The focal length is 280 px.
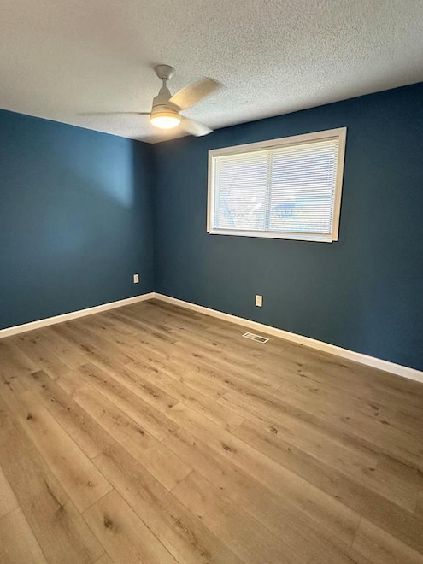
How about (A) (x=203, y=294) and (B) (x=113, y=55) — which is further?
(A) (x=203, y=294)

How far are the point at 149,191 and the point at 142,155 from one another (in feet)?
1.76

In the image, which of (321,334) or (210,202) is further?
(210,202)

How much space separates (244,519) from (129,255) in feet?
11.0

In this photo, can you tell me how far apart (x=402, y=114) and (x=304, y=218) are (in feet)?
3.64

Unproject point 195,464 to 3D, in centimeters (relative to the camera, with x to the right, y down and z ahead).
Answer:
(-10, 96, 160)

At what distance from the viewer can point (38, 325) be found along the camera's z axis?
125 inches

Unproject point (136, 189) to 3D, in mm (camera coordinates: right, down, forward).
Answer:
(-1121, -1397, 3901)

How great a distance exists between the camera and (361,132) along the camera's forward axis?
236 centimetres

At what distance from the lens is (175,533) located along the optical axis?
1277 millimetres

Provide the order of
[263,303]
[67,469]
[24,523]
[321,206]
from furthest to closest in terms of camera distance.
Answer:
1. [263,303]
2. [321,206]
3. [67,469]
4. [24,523]

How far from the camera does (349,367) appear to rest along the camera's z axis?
264cm

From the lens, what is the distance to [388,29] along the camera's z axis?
1421mm

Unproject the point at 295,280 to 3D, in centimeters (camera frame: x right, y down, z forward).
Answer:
(87, -4, 299)

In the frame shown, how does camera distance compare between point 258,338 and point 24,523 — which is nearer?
point 24,523

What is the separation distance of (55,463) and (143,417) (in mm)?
536

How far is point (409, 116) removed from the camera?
7.04 ft

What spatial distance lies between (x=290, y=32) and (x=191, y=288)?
2.99m

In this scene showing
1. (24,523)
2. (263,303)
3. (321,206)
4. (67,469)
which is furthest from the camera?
(263,303)

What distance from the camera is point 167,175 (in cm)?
387

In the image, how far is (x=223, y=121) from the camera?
9.68 feet

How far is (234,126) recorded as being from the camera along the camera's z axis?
10.1 feet

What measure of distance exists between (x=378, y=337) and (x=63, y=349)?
9.66 feet
